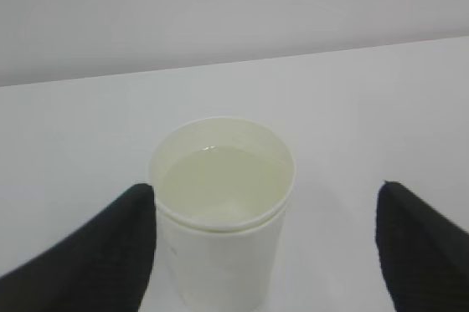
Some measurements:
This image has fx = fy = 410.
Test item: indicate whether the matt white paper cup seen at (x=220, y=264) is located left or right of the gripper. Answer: Left
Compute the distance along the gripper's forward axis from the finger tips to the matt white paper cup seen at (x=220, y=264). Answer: 0.041 meters
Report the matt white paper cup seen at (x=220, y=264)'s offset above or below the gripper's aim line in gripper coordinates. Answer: Down 0.056 meters
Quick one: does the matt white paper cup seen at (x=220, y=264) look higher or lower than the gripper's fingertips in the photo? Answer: Lower
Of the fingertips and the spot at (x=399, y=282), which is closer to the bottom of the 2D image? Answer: The spot at (x=399, y=282)
